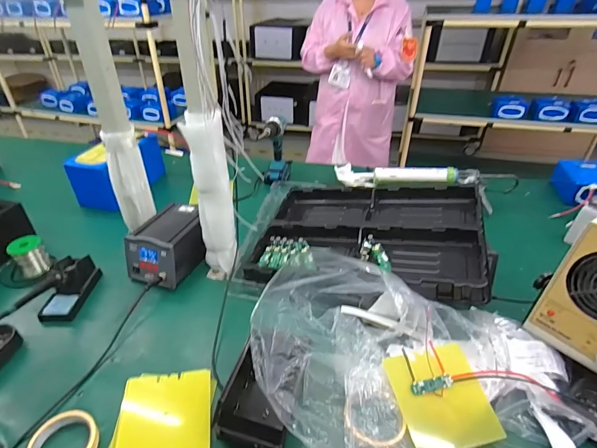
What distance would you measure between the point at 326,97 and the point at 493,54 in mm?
1393

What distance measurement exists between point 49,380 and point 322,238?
596 millimetres

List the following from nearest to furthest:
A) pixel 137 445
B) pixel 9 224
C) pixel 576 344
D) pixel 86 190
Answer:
1. pixel 137 445
2. pixel 576 344
3. pixel 9 224
4. pixel 86 190

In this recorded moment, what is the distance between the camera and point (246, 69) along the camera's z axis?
8.974 feet

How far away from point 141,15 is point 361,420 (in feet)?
5.948

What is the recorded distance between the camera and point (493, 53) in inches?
92.99

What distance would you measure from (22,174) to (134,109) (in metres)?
0.638

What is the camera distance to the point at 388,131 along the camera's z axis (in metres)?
1.695

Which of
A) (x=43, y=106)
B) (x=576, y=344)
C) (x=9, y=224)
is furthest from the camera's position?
(x=43, y=106)

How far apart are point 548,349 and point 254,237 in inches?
23.88

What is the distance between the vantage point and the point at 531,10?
1.763 m

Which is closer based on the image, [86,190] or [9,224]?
[9,224]

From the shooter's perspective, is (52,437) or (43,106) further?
(43,106)

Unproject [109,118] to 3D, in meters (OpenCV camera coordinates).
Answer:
(-0.376, -0.209, 0.698)

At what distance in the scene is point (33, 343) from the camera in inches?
26.13

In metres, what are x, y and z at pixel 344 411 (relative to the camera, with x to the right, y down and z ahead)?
(0.065, 0.266, 0.512)

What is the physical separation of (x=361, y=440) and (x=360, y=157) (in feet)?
4.503

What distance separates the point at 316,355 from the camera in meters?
0.557

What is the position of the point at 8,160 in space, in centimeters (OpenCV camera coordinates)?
(-112.9, -24.6, 134.2)

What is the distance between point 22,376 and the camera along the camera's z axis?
23.67 inches

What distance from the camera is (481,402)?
0.537m

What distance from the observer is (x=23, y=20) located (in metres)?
1.781

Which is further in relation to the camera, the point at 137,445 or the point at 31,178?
the point at 31,178
